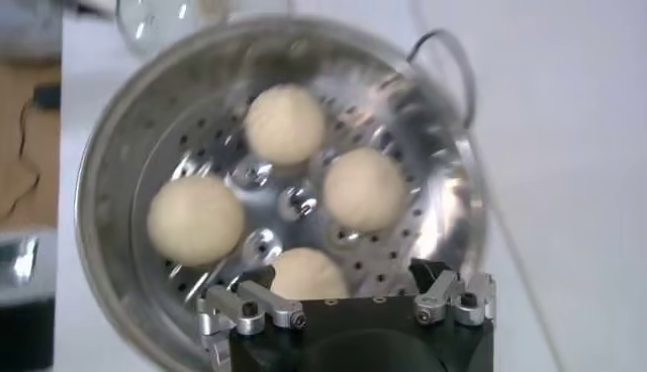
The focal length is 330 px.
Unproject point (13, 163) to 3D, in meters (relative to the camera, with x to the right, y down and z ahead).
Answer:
(-1.080, -0.100, 1.140)

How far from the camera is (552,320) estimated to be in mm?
456

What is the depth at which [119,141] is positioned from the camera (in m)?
0.26

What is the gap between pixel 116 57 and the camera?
0.52 metres

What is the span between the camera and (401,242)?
0.31 metres

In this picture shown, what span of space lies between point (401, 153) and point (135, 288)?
0.26m

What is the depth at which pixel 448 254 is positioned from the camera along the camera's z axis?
0.27 meters

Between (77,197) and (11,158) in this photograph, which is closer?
(77,197)

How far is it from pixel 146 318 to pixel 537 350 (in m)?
0.49

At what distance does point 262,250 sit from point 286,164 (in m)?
0.08

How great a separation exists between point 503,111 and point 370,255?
16.54 inches

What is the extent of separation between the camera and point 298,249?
28.7 centimetres

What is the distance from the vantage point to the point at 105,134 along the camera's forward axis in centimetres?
24.2

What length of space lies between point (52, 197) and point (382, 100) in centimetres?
125.7

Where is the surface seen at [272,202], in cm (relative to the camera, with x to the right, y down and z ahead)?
(-5.1, 1.0, 31.6)

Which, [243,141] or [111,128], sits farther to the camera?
[243,141]

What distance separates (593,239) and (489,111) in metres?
0.26

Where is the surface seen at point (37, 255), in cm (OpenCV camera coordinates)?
(-73.8, 16.1, 84.3)

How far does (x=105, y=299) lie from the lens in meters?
0.20

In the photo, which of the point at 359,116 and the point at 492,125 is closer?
the point at 359,116

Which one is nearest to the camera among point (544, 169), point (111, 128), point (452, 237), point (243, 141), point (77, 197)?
point (77, 197)

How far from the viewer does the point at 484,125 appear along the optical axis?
1.796 feet

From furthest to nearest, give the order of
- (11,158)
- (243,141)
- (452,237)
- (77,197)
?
1. (11,158)
2. (243,141)
3. (452,237)
4. (77,197)
